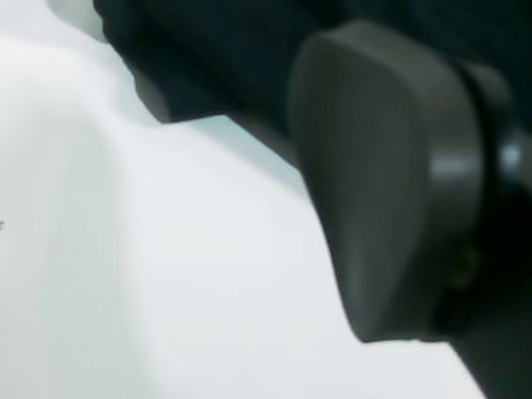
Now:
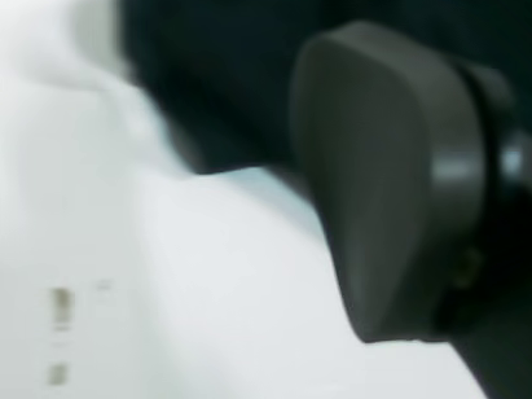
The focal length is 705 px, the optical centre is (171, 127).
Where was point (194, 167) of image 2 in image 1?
[162, 116]
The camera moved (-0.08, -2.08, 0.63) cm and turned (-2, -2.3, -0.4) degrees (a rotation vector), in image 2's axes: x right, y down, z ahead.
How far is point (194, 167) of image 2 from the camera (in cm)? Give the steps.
Match in image 1: (162, 116)
Lens distortion: small
Corrected for the turn = (162, 116) rotated by (2, 2.3, 0.4) degrees = (190, 91)
Shift in y = 91 - 167 = -76 px
Pixels from centre = 91 - 127 = -36 px
Depth = (focal length * move down - pixels from centre * move ahead) / shift = (705 * (-2.08) - (-36) * 0.63) / (-76) = (-1466.4 - (-22.68)) / (-76) = -1443.72 / (-76) = 19.0 cm
